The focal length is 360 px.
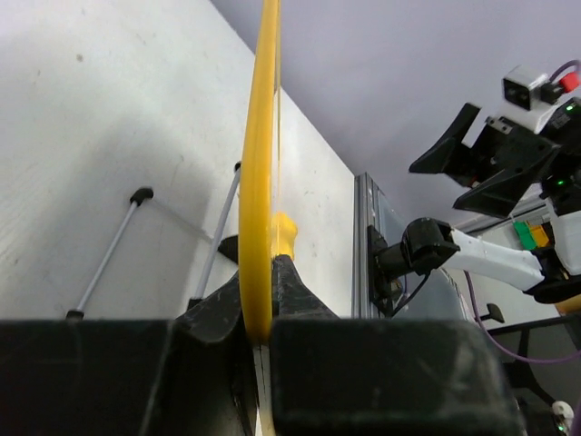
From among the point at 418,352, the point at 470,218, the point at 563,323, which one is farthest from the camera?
the point at 563,323

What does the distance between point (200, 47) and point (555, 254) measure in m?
0.731

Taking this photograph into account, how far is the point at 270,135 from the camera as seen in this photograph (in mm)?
79

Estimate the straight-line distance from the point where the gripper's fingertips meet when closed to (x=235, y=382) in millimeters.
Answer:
84

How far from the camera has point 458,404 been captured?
30mm

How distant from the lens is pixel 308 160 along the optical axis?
26.60 inches

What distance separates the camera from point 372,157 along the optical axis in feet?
2.847

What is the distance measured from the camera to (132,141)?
14.24 inches

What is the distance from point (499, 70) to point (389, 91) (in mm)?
213

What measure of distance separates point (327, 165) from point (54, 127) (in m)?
0.525

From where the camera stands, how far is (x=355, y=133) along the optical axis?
833mm

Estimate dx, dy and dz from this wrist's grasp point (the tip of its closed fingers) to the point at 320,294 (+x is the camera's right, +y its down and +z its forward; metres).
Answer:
(0.059, 0.088, 0.362)

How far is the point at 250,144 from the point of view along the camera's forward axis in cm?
7.5

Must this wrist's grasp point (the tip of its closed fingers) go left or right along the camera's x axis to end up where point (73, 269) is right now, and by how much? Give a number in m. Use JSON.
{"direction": "left", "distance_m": 0.151}

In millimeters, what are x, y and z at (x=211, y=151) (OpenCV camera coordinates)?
(-93, -90, 457)

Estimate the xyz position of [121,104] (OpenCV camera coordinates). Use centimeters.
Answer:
(-17.0, -12.3, 37.1)

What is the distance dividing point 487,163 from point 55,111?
496mm

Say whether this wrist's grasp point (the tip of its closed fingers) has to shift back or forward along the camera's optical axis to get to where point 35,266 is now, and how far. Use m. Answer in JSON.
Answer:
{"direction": "forward", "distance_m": 0.095}

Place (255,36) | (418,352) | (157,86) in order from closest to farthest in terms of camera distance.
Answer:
(418,352) → (157,86) → (255,36)

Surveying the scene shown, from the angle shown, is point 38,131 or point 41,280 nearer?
point 41,280

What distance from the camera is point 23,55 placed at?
0.306 m

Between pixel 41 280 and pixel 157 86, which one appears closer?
pixel 41 280

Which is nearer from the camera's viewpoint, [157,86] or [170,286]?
[170,286]

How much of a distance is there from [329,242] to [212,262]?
0.276 m

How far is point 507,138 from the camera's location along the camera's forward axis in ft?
1.428

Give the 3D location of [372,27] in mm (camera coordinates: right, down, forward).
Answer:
(173, -376, 687)

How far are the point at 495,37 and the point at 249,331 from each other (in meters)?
0.812
